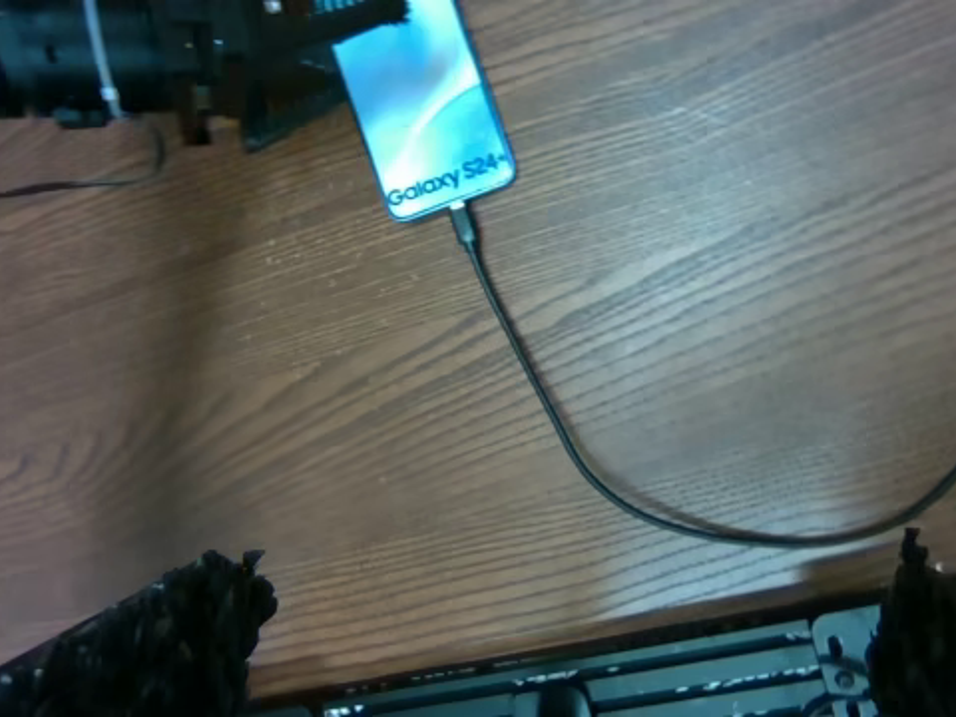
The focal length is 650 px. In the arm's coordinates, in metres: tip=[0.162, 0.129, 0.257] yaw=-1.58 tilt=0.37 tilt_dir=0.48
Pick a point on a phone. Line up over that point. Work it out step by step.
Phone: at (431, 128)
Spot straight below the gripper: (663, 372)
Offset right in the picture: about -0.132 m
Offset up in the picture: about 0.135 m
Picture right, in the arm's axes = (cos(yaw), sin(yaw)) = (cos(-1.58), sin(-1.58)) = (-0.009, -1.000)
Picture up, in the arm's axes = (-sin(yaw), cos(yaw)) = (1.000, -0.009)
Move = offset right * picture right + offset up * picture up = -0.132 * (-0.009, -1.000) + 0.135 * (1.000, -0.009) = (0.136, 0.131) m
Target = tip + move = (0.162, 0.129) + (0.136, 0.131) = (0.298, 0.260) m
Distance to move = sqrt(0.136^2 + 0.131^2) = 0.189 m
Lined up already (within 0.02 m)? 0.189 >= 0.02, so no
